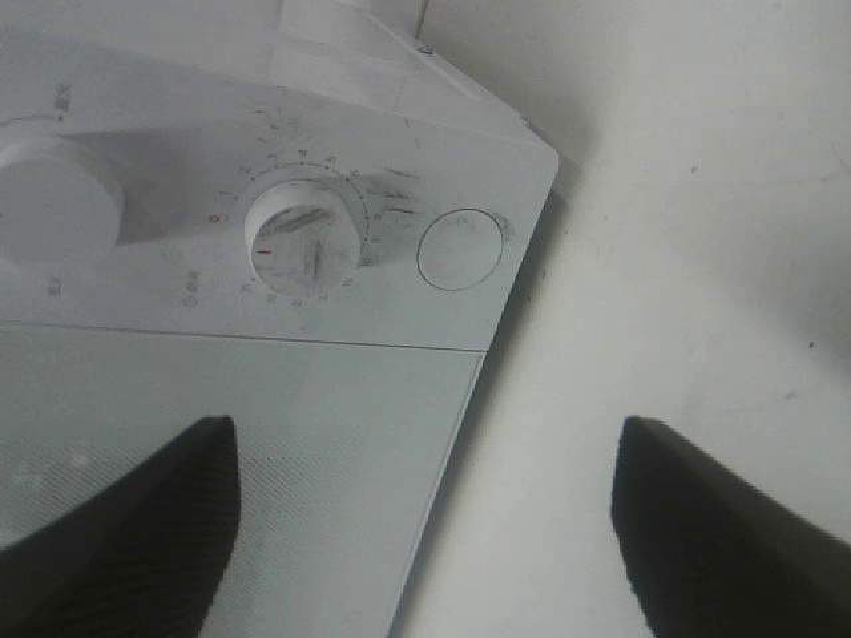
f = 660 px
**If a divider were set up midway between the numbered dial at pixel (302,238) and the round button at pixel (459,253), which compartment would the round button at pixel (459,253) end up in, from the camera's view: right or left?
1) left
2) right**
2

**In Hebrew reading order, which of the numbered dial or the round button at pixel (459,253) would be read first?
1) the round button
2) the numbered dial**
1

